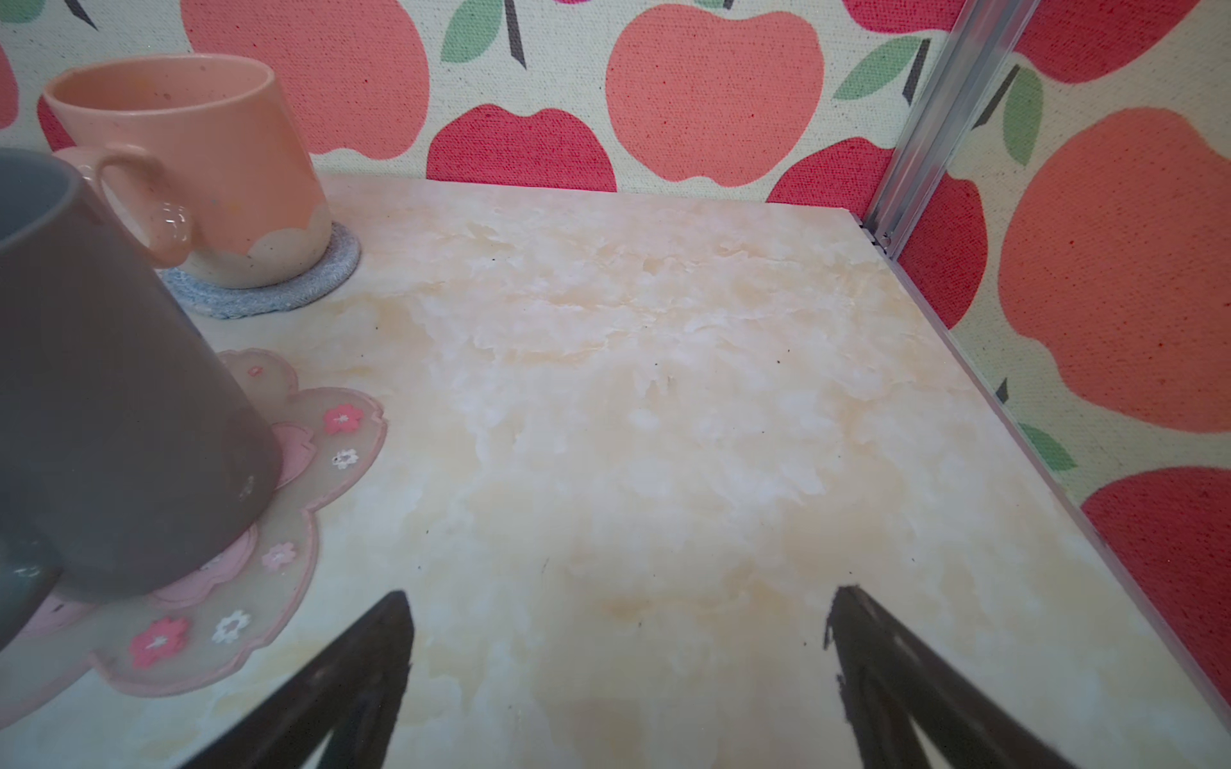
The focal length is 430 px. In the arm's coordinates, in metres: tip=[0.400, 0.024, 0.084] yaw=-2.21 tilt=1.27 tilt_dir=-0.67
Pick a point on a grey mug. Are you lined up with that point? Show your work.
Grey mug: pixel (138, 446)
Going straight down, the gripper lands at: (601, 694)
Gap right in the picture ≈ -0.147 m
Gap up in the picture ≈ 0.048 m
Picture right, in the arm's axes = (cos(yaw), sin(yaw)) = (cos(-2.21), sin(-2.21)) = (-0.597, -0.803)
Picture up, in the arm's axes = (-sin(yaw), cos(yaw)) = (0.803, -0.597)
Move = gap right × picture right + gap up × picture up = -0.147 × (-0.597, -0.803) + 0.048 × (0.803, -0.597) = (0.126, 0.089) m
Goal = tip + move = (0.400, 0.024) + (0.126, 0.089) = (0.526, 0.113) m
Length of the move = √(0.126² + 0.089²) = 0.154 m
Lined up (within 0.02 m)? 0.154 ≥ 0.02, so no
